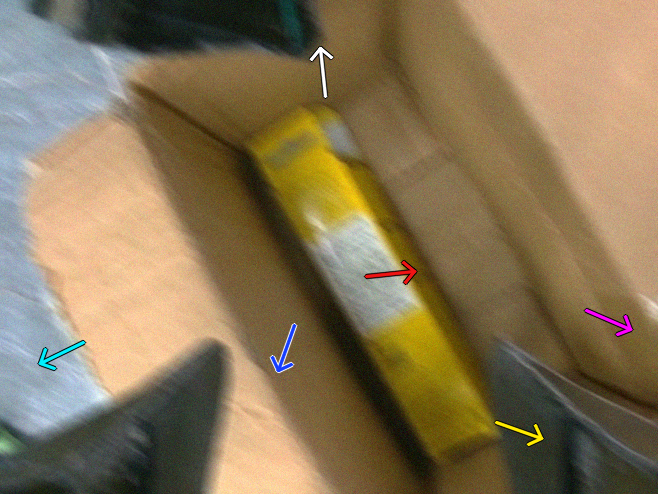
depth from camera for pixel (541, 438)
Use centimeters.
10.3
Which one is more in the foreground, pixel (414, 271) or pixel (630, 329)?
pixel (630, 329)
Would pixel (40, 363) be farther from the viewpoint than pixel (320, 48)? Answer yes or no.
yes
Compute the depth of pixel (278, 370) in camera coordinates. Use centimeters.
20.7
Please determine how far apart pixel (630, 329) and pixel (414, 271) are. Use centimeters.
12.1
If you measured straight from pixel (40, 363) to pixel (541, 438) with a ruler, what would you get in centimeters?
33.8
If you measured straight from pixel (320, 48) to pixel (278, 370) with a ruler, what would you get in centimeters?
13.6
